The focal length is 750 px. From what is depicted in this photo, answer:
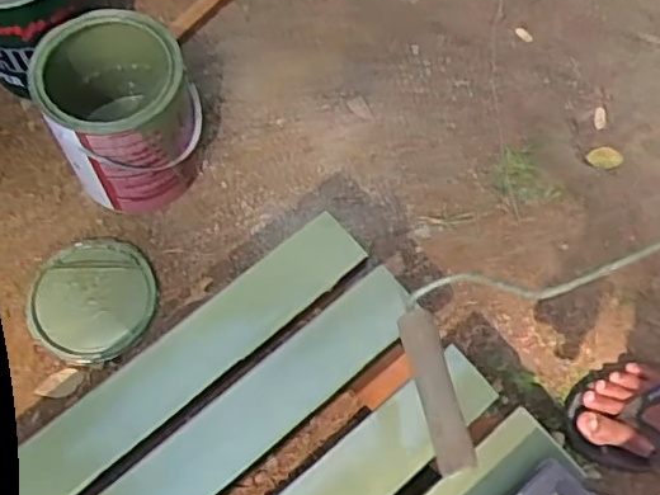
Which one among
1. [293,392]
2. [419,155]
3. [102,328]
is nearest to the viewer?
[293,392]

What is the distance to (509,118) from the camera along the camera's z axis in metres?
1.039

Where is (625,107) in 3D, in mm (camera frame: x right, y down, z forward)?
(416, -198, 1049)

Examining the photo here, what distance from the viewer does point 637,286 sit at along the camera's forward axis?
92.4 cm

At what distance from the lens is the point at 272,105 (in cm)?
103.8

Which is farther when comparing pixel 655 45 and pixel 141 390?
pixel 655 45

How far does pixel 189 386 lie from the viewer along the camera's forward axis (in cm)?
59.5

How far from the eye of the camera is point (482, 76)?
3.451 ft

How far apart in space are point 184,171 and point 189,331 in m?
0.390

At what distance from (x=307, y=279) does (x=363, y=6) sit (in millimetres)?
609

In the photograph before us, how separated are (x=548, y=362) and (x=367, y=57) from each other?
49.3 cm

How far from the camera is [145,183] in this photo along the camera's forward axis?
90.7cm

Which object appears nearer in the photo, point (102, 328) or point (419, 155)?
point (102, 328)

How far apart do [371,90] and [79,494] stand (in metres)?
0.674

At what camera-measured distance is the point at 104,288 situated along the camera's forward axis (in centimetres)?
92.3

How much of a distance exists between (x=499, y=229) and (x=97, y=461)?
1.917ft

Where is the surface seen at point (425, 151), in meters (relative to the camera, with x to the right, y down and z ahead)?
(0.129, -0.129, 1.005)

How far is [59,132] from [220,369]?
37.4cm

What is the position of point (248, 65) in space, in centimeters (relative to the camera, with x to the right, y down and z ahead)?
(-11.7, -26.1, 106.8)

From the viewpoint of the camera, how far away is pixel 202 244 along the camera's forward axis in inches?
37.52

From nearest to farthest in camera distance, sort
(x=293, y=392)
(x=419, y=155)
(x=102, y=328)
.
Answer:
1. (x=293, y=392)
2. (x=102, y=328)
3. (x=419, y=155)

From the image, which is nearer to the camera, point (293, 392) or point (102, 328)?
point (293, 392)

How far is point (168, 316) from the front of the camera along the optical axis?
91.7 cm
